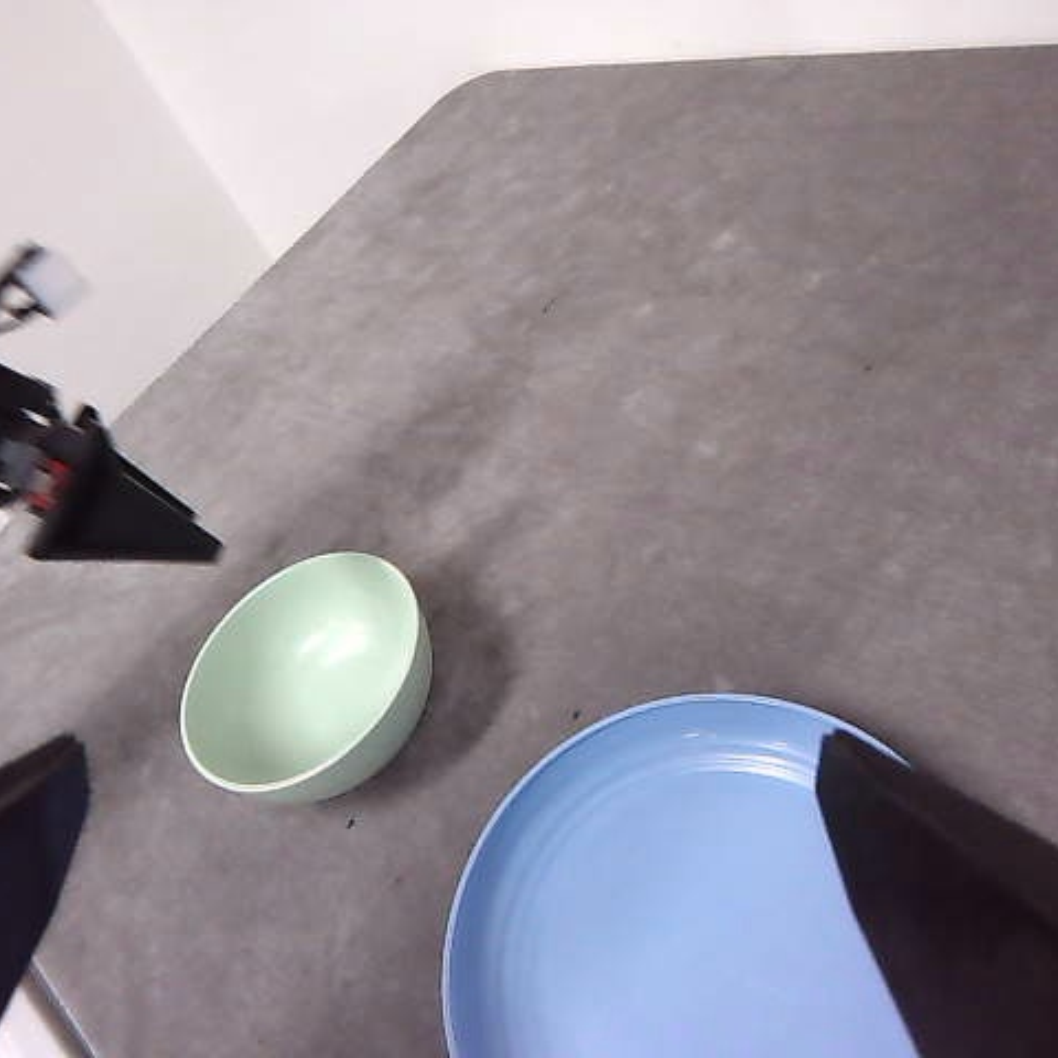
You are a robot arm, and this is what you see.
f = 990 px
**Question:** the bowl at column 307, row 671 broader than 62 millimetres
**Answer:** yep

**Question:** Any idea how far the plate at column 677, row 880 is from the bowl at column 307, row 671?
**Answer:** 244 millimetres

